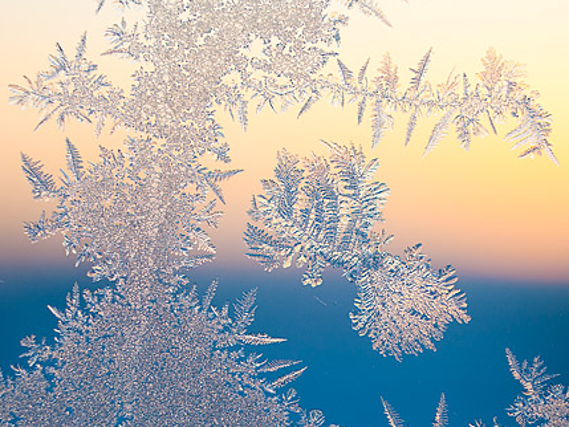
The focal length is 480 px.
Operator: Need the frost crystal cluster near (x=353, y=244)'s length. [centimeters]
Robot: The estimated length of the frost crystal cluster near (x=353, y=244) is 4.3 cm.
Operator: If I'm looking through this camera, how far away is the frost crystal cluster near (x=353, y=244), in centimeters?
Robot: Looking through the camera, the frost crystal cluster near (x=353, y=244) is about 8.8 cm away.
